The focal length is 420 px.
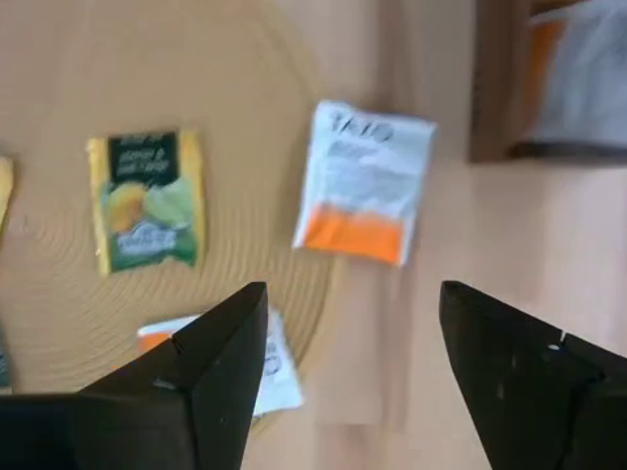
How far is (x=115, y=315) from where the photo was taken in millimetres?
252

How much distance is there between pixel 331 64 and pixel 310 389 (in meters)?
0.20

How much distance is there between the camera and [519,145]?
0.19m

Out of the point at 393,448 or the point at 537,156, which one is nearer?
the point at 537,156

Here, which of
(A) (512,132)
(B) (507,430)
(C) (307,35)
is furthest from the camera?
(C) (307,35)

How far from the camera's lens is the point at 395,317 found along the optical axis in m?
0.26

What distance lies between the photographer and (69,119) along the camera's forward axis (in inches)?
9.31

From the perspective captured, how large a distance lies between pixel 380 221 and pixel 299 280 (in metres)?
0.06

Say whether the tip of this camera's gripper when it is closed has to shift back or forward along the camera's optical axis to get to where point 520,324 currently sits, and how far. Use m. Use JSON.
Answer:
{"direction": "back", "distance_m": 0.032}

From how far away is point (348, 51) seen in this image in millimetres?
232

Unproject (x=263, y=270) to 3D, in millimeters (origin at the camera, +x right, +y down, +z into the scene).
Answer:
(-30, 21, 251)

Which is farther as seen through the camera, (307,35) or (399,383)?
(399,383)

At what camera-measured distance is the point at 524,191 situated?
24.2 cm

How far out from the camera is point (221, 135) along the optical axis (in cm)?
23.9

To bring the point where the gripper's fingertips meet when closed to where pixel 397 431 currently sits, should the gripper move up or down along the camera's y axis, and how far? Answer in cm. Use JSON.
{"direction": "down", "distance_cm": 11.1}

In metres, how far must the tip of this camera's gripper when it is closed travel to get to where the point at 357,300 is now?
0.15

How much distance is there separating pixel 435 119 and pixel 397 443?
8.17 inches

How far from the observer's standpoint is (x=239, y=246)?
0.25 m

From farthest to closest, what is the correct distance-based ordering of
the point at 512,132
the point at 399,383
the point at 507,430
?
the point at 399,383 → the point at 512,132 → the point at 507,430

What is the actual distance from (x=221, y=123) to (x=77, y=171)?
86 millimetres

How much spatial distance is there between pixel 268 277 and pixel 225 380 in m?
0.18

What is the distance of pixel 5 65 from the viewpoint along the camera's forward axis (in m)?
0.23

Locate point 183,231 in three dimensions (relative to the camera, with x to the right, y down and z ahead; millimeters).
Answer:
(-75, -2, 245)

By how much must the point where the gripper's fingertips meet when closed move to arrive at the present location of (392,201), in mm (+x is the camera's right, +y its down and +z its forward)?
(32, -37, 129)

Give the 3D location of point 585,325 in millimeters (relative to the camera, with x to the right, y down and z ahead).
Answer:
(167, 56, 252)

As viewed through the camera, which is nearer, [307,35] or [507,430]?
[507,430]

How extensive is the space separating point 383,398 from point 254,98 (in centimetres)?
20.1
